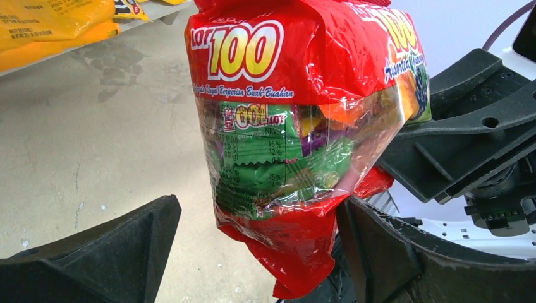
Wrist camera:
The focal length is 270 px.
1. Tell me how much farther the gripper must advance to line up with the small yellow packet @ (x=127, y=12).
roughly 26.3cm
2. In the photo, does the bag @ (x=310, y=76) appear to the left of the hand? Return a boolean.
false
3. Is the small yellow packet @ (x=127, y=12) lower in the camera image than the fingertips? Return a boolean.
false
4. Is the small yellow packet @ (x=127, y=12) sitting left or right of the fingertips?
left
